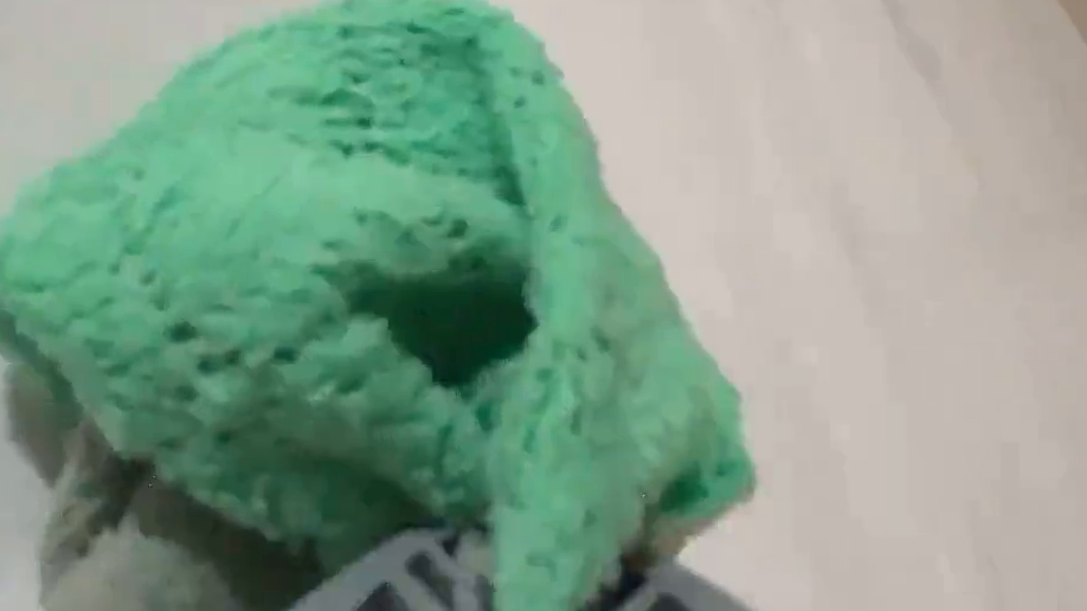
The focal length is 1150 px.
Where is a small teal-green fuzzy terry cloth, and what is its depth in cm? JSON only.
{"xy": [347, 270], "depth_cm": 10.2}
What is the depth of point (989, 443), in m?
0.319
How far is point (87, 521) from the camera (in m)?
0.113
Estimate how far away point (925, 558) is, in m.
0.259
